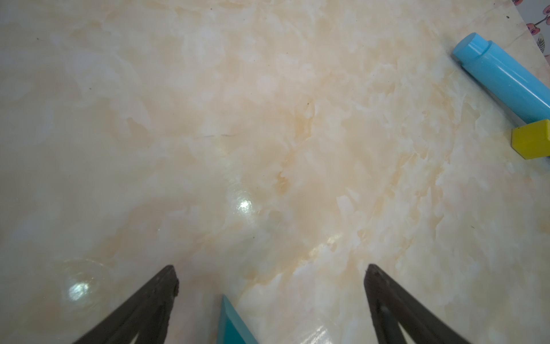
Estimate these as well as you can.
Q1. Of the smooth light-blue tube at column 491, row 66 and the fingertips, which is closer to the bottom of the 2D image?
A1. the fingertips

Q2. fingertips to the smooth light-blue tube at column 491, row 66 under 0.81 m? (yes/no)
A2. yes

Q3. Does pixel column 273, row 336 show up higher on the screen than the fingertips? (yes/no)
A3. no

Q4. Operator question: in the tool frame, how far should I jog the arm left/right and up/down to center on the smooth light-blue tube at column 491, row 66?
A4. right by 0.260 m and up by 0.085 m

